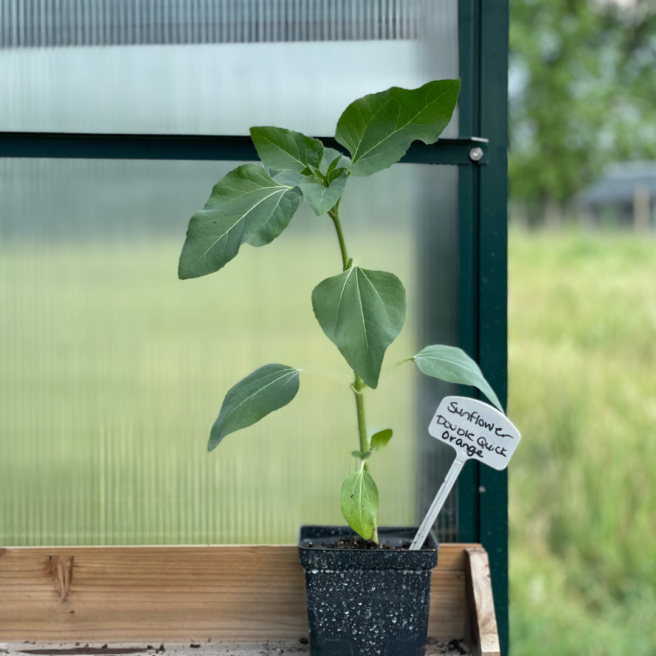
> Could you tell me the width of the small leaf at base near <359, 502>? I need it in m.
0.024
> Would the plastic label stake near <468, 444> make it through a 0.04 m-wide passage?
no
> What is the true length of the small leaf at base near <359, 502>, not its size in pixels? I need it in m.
0.046
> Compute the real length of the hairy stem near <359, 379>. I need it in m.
0.236
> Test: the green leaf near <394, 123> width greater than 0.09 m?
no
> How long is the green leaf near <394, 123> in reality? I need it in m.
0.081
